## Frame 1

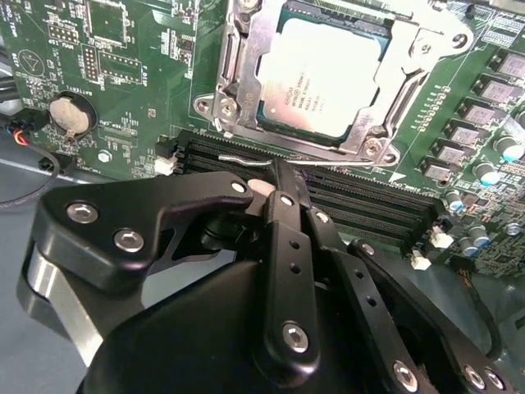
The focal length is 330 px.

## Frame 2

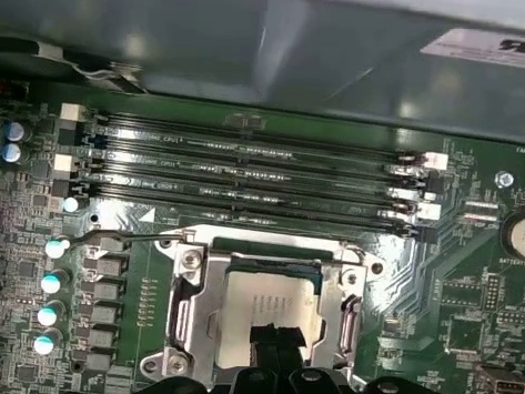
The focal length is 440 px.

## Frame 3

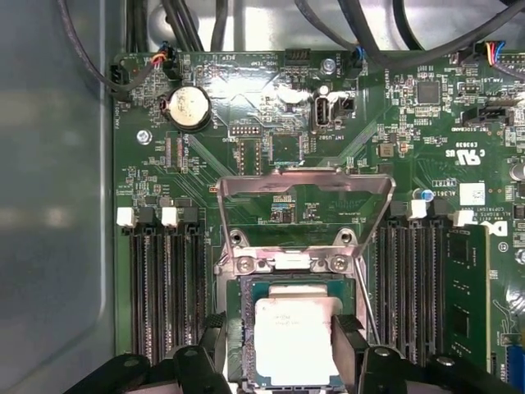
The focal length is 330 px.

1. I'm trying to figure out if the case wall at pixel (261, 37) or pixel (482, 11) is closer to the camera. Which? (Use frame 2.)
pixel (482, 11)
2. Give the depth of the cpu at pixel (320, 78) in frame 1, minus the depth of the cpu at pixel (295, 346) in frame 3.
-0.024 m
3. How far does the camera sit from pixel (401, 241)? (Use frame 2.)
0.201 m
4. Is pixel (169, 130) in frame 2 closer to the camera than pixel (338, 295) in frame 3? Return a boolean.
false
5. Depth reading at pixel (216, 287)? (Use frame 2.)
0.190 m
